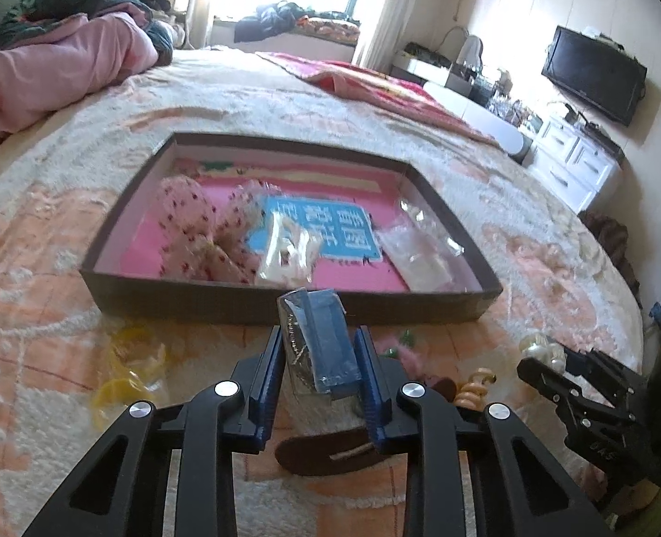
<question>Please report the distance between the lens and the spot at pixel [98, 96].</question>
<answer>The camera is 41.0 centimeters from the spot at pixel [98, 96].</answer>
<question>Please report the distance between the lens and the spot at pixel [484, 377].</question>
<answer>The camera is 15.6 centimeters from the spot at pixel [484, 377].</answer>
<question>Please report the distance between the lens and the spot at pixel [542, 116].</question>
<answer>The camera is 140.3 centimeters from the spot at pixel [542, 116].</answer>
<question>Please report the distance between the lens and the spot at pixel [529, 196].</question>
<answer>The camera is 59.6 centimeters from the spot at pixel [529, 196].</answer>
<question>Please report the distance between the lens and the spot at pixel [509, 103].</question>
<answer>The camera is 162.1 centimeters from the spot at pixel [509, 103].</answer>
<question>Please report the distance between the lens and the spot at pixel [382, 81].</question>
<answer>The camera is 126.0 centimeters from the spot at pixel [382, 81].</answer>
